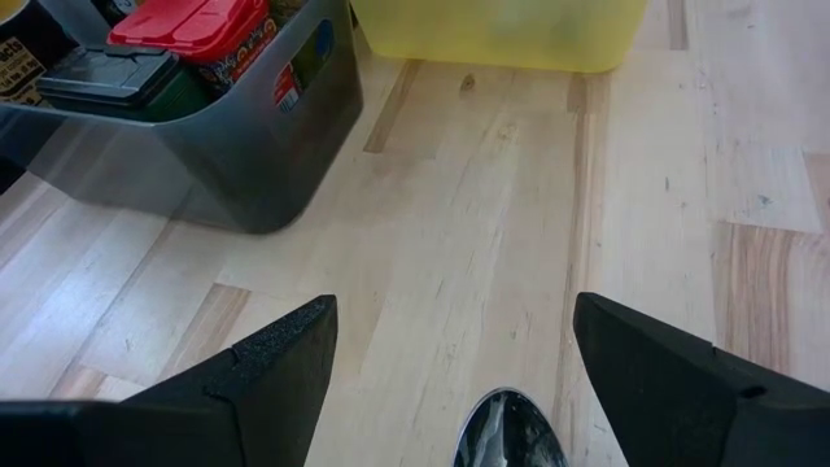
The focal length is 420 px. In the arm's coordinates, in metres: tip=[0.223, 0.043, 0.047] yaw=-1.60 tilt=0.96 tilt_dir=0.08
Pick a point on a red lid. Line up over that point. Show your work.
Red lid: at (200, 27)
Where the gripper would land: (470, 381)
Error right in the image ≈ -0.100 m
Error up in the image ≈ 0.124 m
Image right, in the arm's axes = (cos(yaw), sin(yaw)) = (cos(-1.60), sin(-1.60)) = (-0.029, -1.000)
Image up, in the arm's axes = (-sin(yaw), cos(yaw)) = (1.000, -0.029)
Move = error right × image right + error up × image up = -0.100 × (-0.029, -1.000) + 0.124 × (1.000, -0.029) = (0.127, 0.096) m
Goal = tip + move = (0.223, 0.043) + (0.127, 0.096) = (0.350, 0.139) m
Distance to move = √(0.127² + 0.096²) = 0.159 m
Already lined up (within 0.02 m)? 0.159 ≥ 0.02, so no
